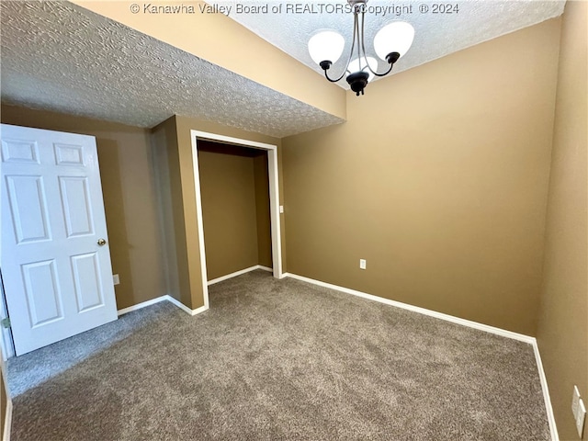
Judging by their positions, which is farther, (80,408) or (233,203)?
(233,203)

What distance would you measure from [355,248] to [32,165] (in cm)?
327

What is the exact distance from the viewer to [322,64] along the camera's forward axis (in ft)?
4.40

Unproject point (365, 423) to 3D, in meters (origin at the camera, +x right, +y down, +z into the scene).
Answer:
(0.40, 1.15, 1.30)

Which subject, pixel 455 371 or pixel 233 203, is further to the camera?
pixel 233 203

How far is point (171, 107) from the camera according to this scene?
218 centimetres

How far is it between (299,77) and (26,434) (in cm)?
308

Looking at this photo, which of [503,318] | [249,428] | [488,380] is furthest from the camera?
[503,318]

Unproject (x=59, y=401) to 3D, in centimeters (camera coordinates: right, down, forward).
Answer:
(-154, 119, 150)

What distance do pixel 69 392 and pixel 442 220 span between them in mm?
3274

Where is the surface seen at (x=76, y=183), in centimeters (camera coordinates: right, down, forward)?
(-210, -36, 221)

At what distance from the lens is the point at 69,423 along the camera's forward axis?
53.2 inches

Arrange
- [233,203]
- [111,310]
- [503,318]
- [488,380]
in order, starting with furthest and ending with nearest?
[233,203], [111,310], [503,318], [488,380]

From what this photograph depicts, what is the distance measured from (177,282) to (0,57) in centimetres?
226

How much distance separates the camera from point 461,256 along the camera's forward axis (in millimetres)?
2148

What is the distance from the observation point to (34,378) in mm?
1707

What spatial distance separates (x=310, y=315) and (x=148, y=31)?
2573 millimetres

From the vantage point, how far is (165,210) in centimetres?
279

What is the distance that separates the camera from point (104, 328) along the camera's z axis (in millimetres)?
2348

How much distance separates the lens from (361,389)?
5.01ft

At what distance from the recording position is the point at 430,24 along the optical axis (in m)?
1.70

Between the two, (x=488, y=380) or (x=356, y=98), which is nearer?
(x=488, y=380)

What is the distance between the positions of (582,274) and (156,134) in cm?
357
